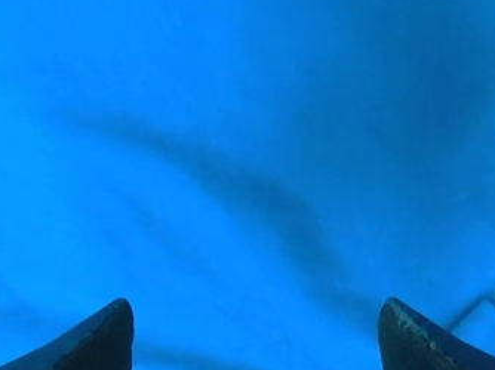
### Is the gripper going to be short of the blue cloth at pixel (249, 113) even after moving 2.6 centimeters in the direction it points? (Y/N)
Y.

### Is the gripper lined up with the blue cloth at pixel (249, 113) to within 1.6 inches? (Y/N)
Y.

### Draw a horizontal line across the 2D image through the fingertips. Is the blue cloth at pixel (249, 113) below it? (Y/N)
N.

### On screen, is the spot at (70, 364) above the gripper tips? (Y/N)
N.

